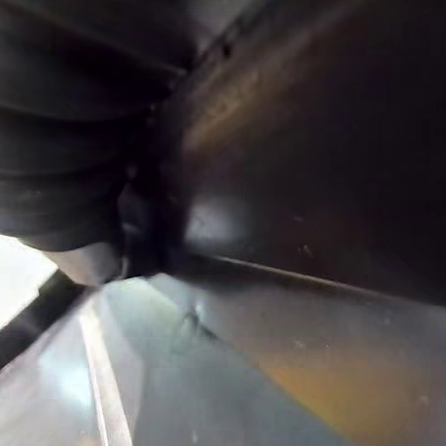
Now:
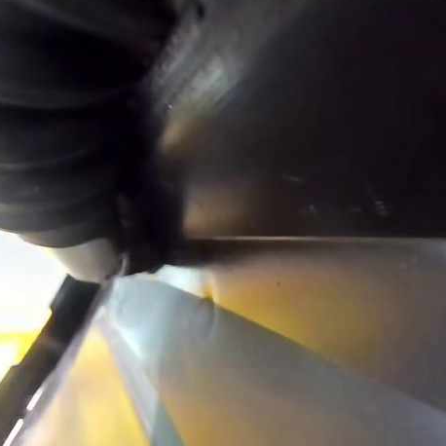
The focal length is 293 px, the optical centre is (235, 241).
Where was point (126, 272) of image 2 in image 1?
on the gripper
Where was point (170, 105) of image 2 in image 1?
moved
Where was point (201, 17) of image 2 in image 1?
on the gripper
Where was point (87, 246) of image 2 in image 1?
on the gripper
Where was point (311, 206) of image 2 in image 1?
on the gripper
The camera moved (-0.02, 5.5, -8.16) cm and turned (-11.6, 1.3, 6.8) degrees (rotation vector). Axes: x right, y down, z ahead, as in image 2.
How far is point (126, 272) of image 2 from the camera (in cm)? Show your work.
Same point in image 1: it moves with the camera, so can't triangulate
Depth by eye ≈ 7.8 cm
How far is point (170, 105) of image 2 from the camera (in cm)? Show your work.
Same point in image 1: it moved, so can't triangulate
Depth by eye ≈ 5.5 cm
